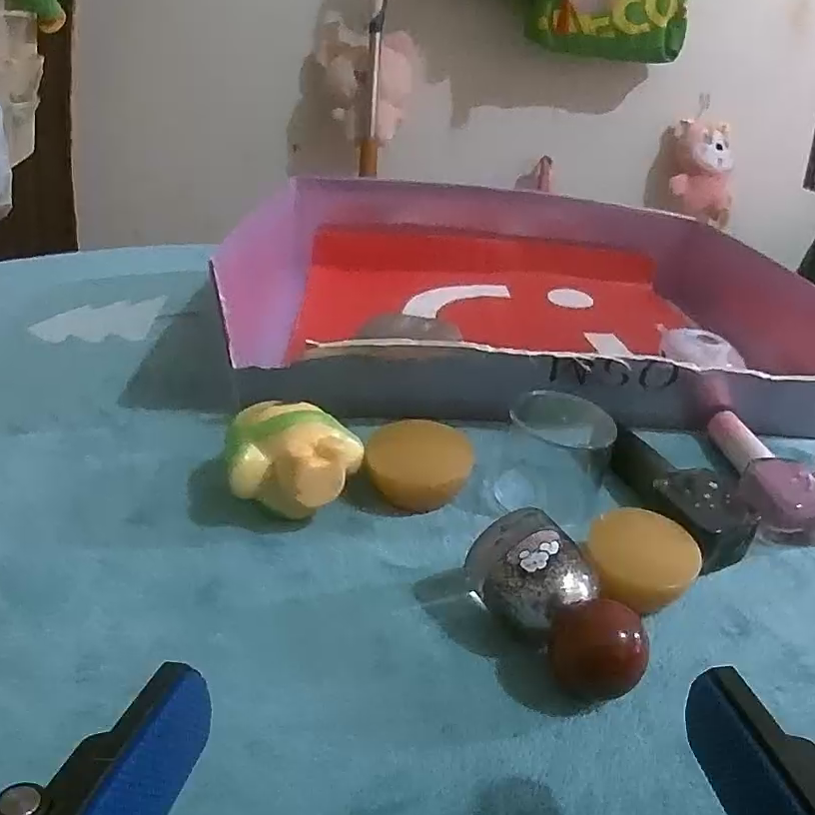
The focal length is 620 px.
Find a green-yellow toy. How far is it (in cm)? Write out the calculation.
Position in the image: (291, 459)
Edge pixels: (268, 509), (312, 405)
Size in the image = sqrt((312 - 268)**2 + (509 - 405)**2) = 113 px
Physical size ~ 3.6 cm
Distance from the camera = focal length * physical size / size in the image = 620 * 3.6 / 113 = 19.8 cm
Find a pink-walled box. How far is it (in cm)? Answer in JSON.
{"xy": [801, 347], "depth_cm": 31.8}
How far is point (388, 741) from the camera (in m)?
0.141
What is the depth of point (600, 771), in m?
0.138
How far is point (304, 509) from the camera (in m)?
0.192
